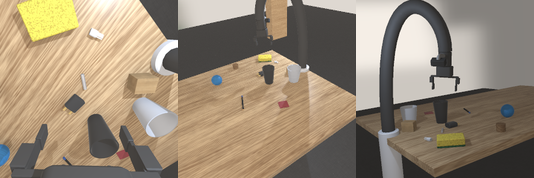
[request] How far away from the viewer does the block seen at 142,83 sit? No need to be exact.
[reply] Around 12 inches.
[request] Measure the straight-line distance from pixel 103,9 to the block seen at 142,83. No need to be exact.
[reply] That's roughly 8 inches.
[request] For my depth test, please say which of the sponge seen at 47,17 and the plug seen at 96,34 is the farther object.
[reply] Farther: the plug
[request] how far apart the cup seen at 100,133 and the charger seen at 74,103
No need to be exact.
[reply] About 4 inches apart.
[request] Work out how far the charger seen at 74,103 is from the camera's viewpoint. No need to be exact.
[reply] About 13 inches from the camera.
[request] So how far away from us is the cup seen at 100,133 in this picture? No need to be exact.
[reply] I'd estimate 11 inches.
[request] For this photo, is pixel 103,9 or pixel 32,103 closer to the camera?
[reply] I'd say pixel 103,9.
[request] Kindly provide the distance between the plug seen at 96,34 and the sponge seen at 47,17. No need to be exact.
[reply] Best guess: 4 inches.
